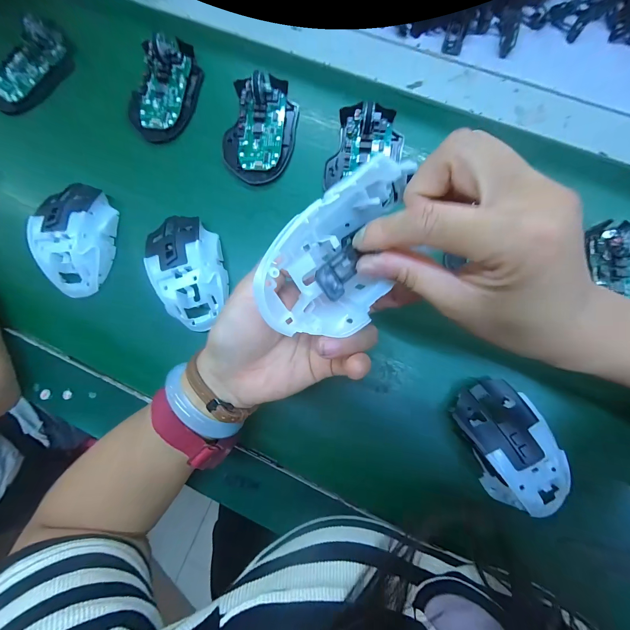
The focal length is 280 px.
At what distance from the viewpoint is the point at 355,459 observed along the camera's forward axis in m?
0.270

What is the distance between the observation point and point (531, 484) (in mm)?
219

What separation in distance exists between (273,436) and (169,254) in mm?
197

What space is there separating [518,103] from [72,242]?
47.0cm

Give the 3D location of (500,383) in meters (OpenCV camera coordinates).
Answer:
(0.162, 0.060, 0.246)

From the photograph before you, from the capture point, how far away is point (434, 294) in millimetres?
143

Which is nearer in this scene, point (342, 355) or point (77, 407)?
point (342, 355)

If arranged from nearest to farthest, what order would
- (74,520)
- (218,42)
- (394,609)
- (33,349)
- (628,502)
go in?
(394,609) → (74,520) → (628,502) → (33,349) → (218,42)

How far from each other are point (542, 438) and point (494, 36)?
15.92 inches

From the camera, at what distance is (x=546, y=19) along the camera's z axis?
299 millimetres

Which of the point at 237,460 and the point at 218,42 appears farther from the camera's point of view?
the point at 218,42

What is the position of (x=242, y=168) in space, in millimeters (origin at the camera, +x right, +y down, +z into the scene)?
(-77, -155, 298)

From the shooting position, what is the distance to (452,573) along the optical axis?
0.609 feet

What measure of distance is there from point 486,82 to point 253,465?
45.8cm

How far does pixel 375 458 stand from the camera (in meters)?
0.269

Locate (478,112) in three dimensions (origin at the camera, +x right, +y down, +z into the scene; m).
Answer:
(0.172, -0.212, 0.296)

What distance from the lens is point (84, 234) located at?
0.274 m

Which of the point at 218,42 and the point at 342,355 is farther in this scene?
the point at 218,42

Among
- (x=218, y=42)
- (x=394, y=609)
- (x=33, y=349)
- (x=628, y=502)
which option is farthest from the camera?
(x=218, y=42)

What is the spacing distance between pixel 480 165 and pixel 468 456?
249 mm

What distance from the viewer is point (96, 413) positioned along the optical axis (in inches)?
11.42

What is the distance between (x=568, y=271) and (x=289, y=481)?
0.262 metres

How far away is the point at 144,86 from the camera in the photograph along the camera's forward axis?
1.019 feet
